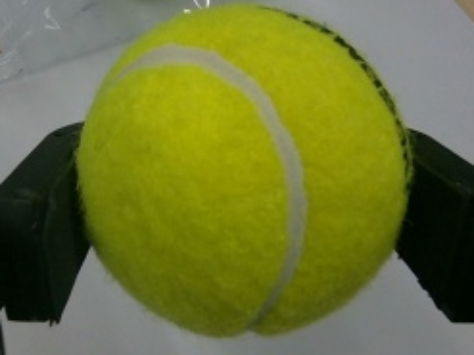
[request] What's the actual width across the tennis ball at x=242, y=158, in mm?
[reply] It measures about 60 mm.
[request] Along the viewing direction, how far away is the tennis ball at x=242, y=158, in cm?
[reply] Close to 6.2 cm.
